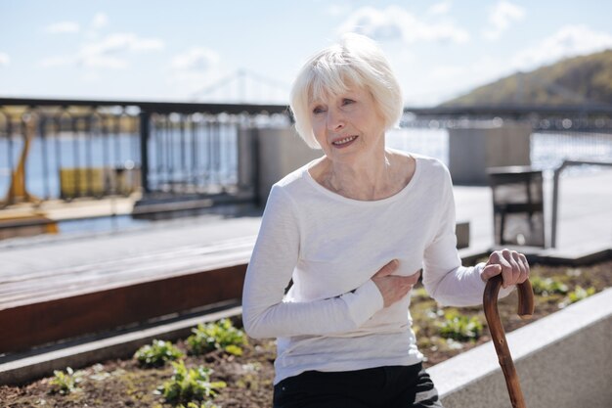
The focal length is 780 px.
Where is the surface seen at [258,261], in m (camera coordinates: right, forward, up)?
(-0.14, 2.24, -0.17)

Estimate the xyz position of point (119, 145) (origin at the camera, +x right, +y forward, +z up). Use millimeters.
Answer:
(-2482, 10367, 782)

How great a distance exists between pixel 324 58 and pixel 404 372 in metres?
0.96

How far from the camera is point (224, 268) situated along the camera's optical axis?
13.3 ft

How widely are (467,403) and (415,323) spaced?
1.33m

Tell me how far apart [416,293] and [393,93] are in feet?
8.84

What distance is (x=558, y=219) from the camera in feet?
30.3

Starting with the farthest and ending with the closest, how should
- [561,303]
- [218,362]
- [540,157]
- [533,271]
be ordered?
[540,157] → [533,271] → [561,303] → [218,362]

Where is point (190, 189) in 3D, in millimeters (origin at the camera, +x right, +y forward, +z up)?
(-1652, 11094, 209)

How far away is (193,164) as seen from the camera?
10.8 m

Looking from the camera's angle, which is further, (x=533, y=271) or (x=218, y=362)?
(x=533, y=271)

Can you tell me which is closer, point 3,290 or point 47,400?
point 47,400

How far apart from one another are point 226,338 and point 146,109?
624 cm

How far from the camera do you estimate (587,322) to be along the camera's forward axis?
3648 millimetres

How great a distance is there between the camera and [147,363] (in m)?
3.36

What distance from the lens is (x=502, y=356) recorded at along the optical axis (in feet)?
7.07

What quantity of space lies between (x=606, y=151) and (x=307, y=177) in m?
27.3

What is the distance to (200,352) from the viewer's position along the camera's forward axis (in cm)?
353

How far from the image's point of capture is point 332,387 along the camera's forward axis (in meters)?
2.25

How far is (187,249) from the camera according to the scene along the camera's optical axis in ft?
16.0

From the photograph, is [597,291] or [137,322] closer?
[137,322]

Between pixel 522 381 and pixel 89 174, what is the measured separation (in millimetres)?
7864

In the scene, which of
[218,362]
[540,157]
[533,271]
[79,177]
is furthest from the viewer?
[540,157]
